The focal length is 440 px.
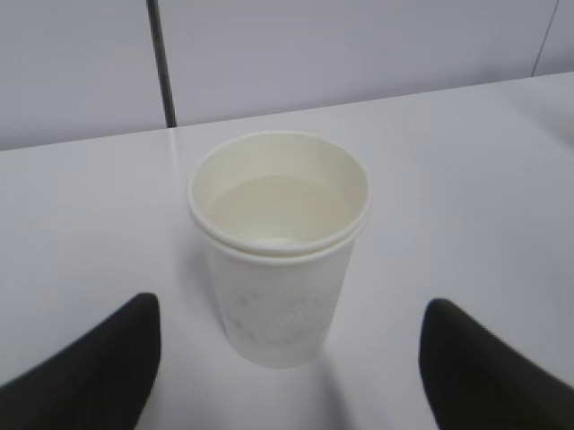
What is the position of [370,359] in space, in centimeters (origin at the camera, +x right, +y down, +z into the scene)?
(3.8, 7.3, 20.3)

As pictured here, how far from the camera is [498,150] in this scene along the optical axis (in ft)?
1.153

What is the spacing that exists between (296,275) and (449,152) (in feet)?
0.785

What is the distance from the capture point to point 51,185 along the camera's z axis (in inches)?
11.94

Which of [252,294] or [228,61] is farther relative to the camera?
[228,61]

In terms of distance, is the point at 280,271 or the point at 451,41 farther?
the point at 451,41

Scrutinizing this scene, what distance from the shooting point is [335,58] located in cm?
39.0

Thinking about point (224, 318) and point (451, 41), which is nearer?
point (224, 318)

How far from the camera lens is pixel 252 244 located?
0.481 feet

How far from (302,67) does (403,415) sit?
290mm

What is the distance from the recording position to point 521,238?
271 millimetres

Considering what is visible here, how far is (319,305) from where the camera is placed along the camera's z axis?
6.89 inches

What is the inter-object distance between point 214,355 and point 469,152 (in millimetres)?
253

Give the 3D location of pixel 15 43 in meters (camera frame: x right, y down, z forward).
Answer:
(-0.187, -0.108, 0.306)

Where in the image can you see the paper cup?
[279, 242]

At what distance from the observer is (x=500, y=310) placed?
22.7cm

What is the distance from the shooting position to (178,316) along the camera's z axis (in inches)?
8.65

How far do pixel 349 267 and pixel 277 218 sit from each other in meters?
0.053
